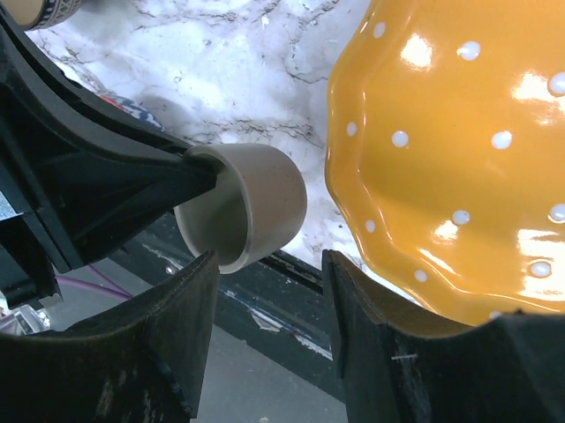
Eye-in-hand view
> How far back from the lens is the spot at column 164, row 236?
roughly 387mm
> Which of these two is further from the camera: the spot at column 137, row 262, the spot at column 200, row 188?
the spot at column 137, row 262
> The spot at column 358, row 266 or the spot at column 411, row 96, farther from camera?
the spot at column 358, row 266
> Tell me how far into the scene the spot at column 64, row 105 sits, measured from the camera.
roughly 112mm
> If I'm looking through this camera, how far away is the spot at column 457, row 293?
roughly 185mm
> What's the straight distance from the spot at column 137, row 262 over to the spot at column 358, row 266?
roughly 287mm
